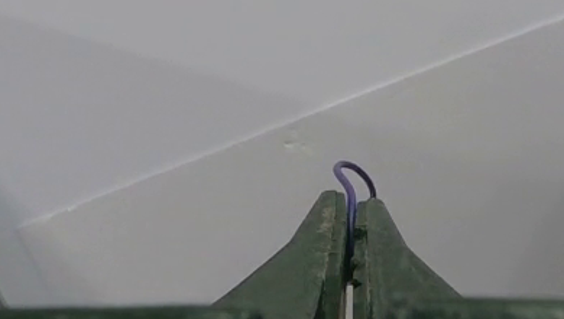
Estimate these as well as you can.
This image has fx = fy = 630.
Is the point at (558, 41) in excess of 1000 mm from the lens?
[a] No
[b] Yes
[a] No
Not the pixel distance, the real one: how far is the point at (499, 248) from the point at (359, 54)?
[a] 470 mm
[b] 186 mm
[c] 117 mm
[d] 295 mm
[d] 295 mm
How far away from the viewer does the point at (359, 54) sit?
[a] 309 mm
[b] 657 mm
[b] 657 mm
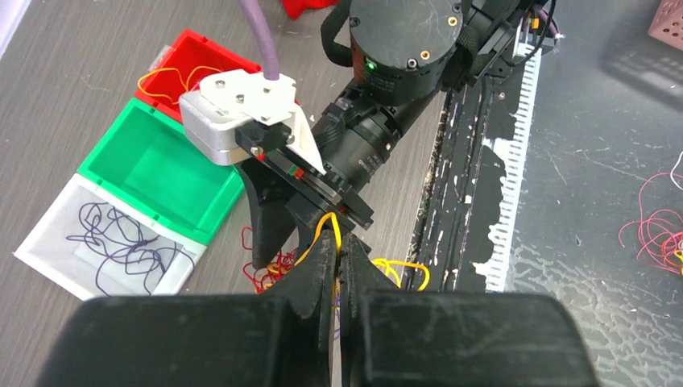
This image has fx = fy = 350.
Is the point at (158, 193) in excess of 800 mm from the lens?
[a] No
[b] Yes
[a] No
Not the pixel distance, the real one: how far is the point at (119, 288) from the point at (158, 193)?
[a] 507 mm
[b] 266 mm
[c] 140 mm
[c] 140 mm
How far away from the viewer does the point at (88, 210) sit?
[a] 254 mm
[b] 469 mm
[b] 469 mm
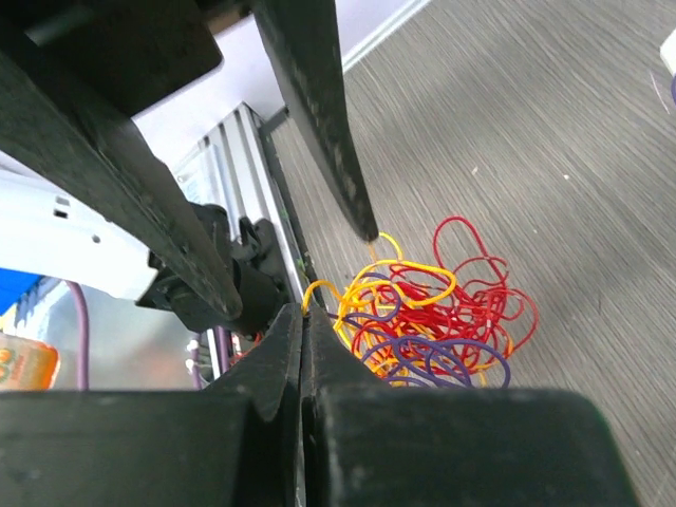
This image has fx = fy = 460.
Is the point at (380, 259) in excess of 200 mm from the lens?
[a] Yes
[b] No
[a] Yes
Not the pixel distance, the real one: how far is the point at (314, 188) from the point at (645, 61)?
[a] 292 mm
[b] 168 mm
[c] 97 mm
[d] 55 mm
[a] 292 mm
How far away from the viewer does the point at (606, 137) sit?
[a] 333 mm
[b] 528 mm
[a] 333 mm
